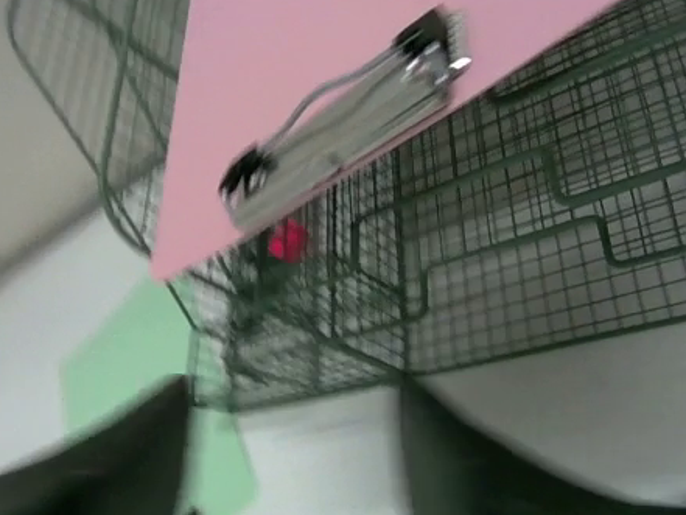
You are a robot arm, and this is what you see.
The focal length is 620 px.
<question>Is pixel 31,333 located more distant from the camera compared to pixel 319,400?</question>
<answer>yes</answer>
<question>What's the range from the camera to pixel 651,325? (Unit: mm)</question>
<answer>333</answer>
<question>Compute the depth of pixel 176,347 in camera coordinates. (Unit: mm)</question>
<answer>584</answer>
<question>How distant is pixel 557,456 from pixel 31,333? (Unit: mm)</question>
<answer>706</answer>
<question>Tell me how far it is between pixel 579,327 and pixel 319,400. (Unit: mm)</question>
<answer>192</answer>
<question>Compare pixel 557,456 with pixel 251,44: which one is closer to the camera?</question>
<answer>pixel 251,44</answer>
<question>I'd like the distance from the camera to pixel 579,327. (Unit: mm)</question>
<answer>356</answer>
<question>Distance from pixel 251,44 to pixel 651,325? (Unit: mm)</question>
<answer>250</answer>
